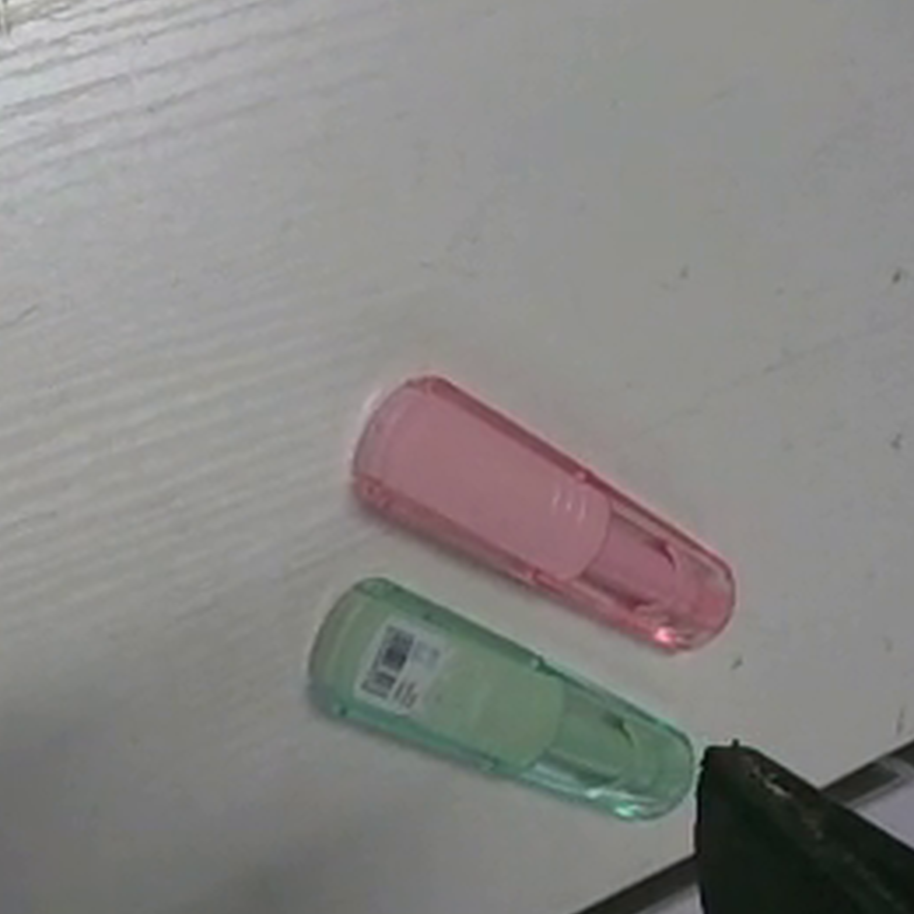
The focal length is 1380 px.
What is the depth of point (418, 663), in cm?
25.9
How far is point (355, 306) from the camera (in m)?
0.257
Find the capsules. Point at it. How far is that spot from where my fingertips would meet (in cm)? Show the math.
Where the fingertips would meet: at (319, 774), depth ≈ 14.9 cm
Capsules: at (537, 516), depth ≈ 26.3 cm
Forward = object depth - fingertip depth = 26.3 - 14.9 = 11.4 cm
Right of the fingertips ≈ 3.7 cm
Down from the fingertips ≈ -3.6 cm
Total distance = √(forward² + right² + down²) = √(11.4² + 3.7² + (-3.6)²) = 12.5 cm
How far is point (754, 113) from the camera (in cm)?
27.5
